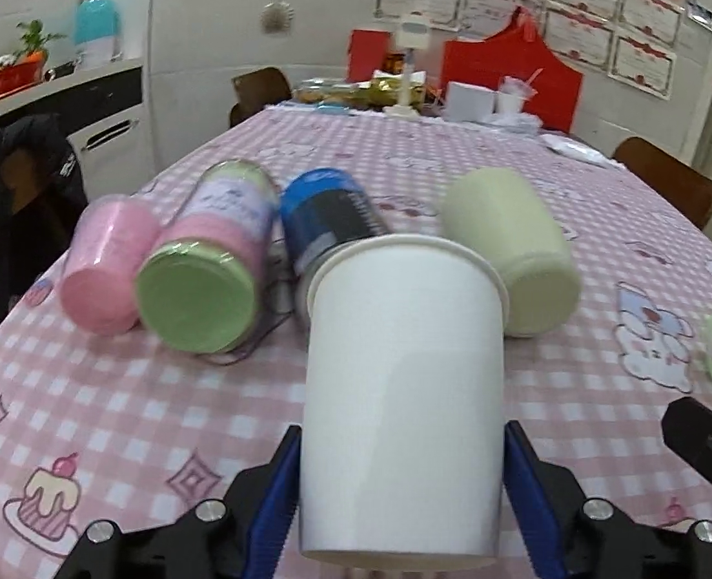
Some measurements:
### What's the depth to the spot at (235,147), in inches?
20.9 in

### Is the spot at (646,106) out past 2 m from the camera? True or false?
false

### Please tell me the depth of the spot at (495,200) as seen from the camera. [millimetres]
236 mm

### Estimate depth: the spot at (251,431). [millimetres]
170 mm

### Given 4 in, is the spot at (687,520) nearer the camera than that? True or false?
false

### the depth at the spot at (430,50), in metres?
1.121 m

